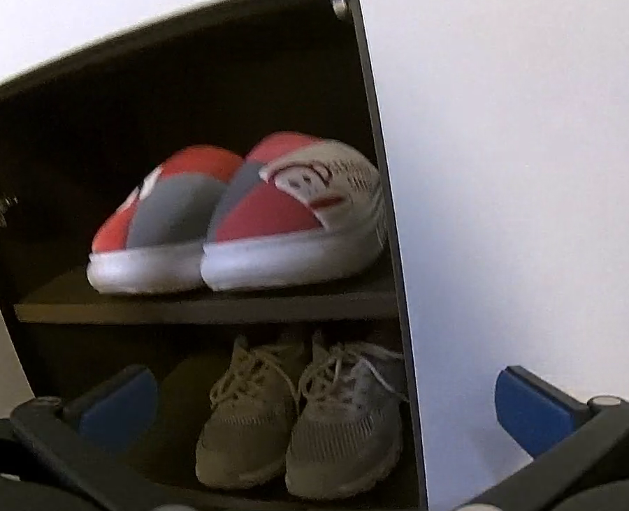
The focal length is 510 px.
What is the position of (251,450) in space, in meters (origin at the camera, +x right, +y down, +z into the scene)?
(-0.056, 0.173, 0.437)

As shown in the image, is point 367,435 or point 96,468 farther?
point 367,435

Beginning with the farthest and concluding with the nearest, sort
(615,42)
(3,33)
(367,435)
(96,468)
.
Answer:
(367,435) → (3,33) → (615,42) → (96,468)

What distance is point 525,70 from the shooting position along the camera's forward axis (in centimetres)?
22.9

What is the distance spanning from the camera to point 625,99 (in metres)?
0.217

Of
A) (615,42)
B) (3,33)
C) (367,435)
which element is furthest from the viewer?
(367,435)

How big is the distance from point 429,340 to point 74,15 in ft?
0.991

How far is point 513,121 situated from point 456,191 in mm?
47

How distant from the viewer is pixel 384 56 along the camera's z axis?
0.248 m

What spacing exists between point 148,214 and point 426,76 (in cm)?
23.4

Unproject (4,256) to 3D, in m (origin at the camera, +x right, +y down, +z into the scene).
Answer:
(-0.291, 0.003, 0.427)

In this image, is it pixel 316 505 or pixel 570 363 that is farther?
pixel 316 505

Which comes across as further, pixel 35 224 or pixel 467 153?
pixel 35 224

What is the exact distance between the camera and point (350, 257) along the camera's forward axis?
0.338m

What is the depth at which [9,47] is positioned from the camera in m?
0.310

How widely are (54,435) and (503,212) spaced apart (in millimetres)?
233

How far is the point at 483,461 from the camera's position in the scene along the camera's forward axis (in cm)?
30.3

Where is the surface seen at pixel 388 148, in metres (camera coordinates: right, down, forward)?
(0.038, -0.055, 0.263)

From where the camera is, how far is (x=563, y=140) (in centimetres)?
23.4

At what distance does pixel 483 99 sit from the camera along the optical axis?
0.786 ft

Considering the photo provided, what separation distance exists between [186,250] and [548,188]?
0.247 metres

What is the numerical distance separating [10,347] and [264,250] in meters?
0.286

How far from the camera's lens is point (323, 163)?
37.6 cm
